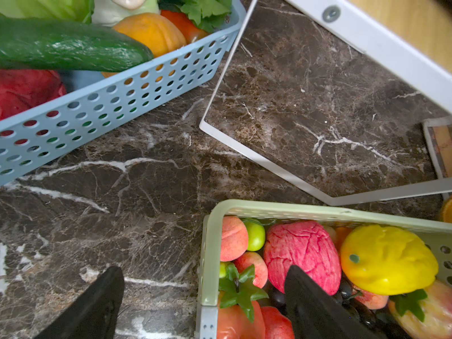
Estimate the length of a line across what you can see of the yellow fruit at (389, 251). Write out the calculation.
Actual size: about 6.0 cm
Edges: (384, 295), (393, 227)
Size in the image = sqrt((393 - 384)^2 + (295 - 227)^2) = 69 px
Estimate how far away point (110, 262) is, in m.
0.185
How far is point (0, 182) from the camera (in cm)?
16.9
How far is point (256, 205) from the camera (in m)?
0.146
